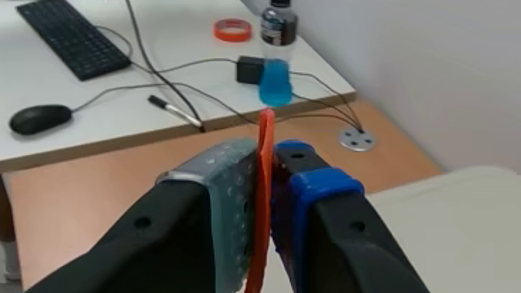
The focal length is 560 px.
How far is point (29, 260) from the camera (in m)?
0.756
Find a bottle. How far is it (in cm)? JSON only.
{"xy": [278, 20], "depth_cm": 99.9}
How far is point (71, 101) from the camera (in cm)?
105.2
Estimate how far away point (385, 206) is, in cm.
58.9
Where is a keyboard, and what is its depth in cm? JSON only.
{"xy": [87, 51], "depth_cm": 118.3}
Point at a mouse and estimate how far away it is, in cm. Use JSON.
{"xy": [36, 120], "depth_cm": 96.2}
